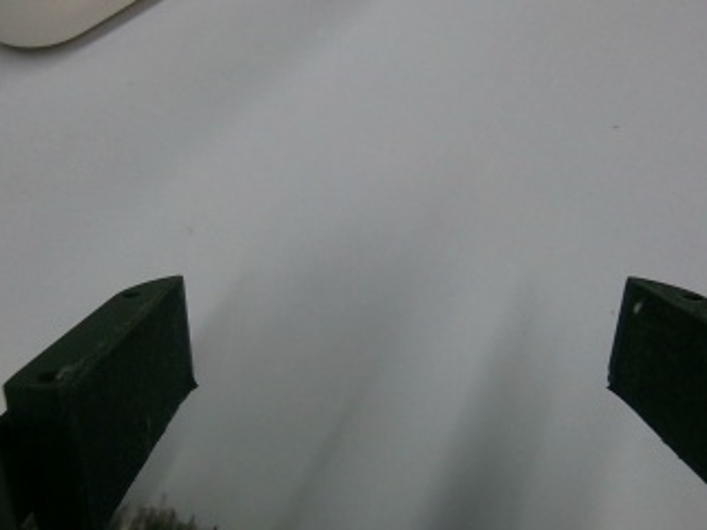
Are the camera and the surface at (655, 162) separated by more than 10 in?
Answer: No.
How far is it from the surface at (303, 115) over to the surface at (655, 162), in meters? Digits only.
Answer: 0.146
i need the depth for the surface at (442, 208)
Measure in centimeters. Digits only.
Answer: 18.1
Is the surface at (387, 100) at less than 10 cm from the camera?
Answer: No.
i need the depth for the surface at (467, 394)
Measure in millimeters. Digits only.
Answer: 146
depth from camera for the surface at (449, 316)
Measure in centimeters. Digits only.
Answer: 15.9
